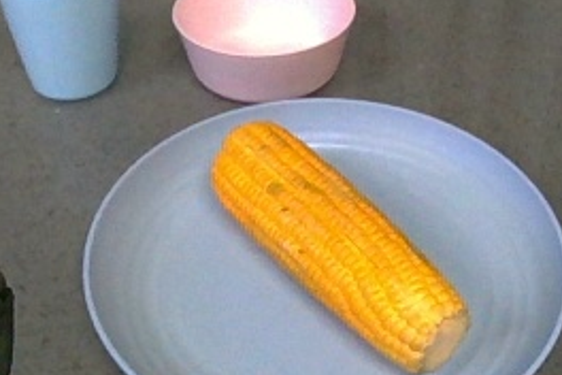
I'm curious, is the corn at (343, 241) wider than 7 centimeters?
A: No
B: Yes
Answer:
A
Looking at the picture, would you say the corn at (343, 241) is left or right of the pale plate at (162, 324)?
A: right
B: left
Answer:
A
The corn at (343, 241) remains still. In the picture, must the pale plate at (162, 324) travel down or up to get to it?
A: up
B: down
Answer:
A
